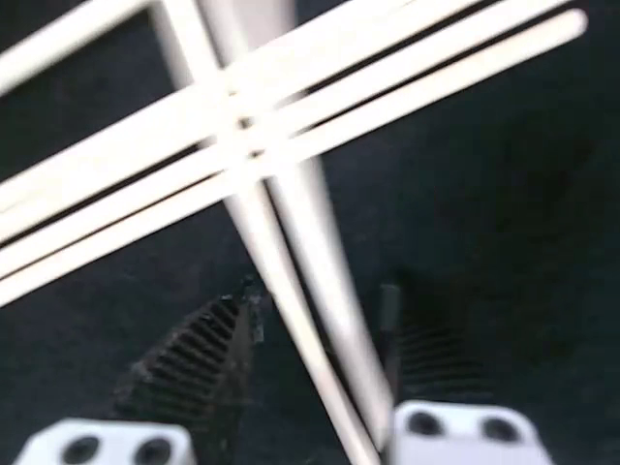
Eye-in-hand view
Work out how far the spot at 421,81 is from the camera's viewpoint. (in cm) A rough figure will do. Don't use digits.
ten centimetres
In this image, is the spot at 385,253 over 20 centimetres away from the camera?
no
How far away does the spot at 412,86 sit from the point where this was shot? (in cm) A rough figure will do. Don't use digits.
ten centimetres
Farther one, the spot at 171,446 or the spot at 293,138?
the spot at 293,138
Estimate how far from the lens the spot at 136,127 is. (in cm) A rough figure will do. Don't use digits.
eleven centimetres
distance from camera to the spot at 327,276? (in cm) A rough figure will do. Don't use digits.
twelve centimetres
